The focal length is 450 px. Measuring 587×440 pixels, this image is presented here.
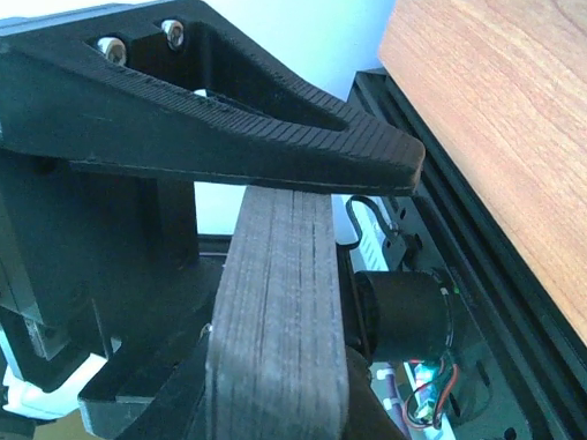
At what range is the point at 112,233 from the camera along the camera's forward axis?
12.0 cm

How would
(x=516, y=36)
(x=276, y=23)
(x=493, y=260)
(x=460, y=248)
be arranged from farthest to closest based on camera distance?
(x=276, y=23)
(x=460, y=248)
(x=493, y=260)
(x=516, y=36)

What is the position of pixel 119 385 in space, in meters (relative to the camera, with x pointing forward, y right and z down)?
(0.124, -0.048, 0.046)

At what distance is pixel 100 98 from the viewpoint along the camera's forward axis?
75 millimetres

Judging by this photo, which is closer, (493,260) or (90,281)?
(90,281)

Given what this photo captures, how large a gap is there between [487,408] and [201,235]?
490 mm

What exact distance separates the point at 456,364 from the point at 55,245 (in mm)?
279

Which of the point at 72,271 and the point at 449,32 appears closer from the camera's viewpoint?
the point at 72,271

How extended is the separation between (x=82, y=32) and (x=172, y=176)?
0.034 meters

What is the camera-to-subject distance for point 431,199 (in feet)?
1.173

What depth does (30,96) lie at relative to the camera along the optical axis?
2.93 inches

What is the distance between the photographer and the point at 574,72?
231mm

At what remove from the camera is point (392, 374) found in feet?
1.305

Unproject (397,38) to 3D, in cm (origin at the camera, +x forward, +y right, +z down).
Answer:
(41.5, 9.6, -16.8)

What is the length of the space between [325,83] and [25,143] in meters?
0.484

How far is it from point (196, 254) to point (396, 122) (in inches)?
12.78

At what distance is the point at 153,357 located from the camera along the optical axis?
0.130 m

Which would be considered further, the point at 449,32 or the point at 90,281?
the point at 449,32

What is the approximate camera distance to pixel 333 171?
8.2cm

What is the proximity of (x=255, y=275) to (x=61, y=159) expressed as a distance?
0.062 metres

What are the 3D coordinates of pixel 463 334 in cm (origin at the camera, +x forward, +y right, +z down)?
(30.6, 11.1, 7.5)

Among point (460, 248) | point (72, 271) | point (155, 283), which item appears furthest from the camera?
point (460, 248)

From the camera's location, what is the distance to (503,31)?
282 mm
